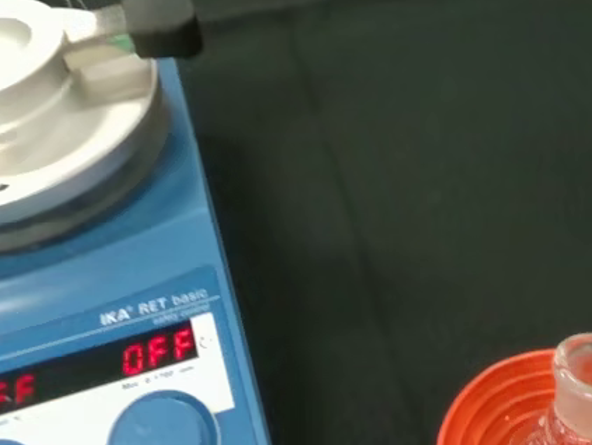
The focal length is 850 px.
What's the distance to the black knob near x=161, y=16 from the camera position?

37.4 centimetres.

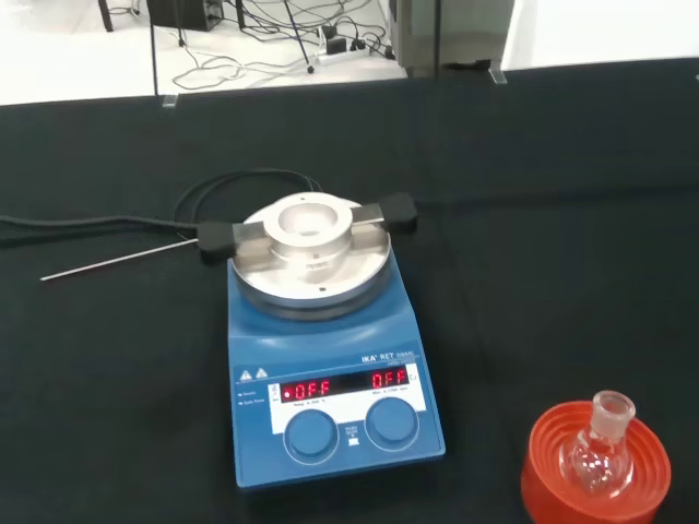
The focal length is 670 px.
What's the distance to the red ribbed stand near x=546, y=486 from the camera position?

45.4 centimetres.

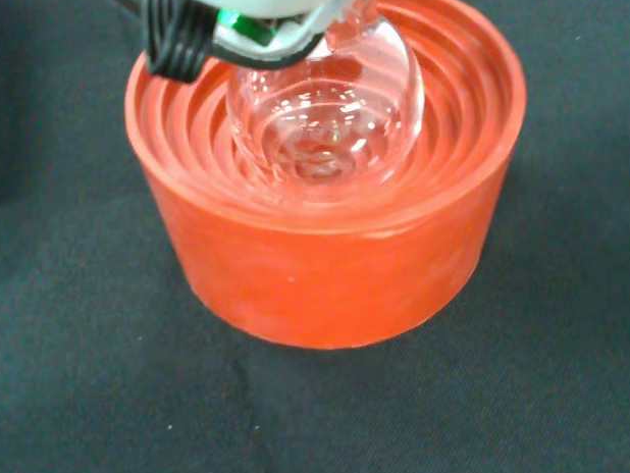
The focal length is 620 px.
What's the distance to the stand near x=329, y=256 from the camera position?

13.0 centimetres.

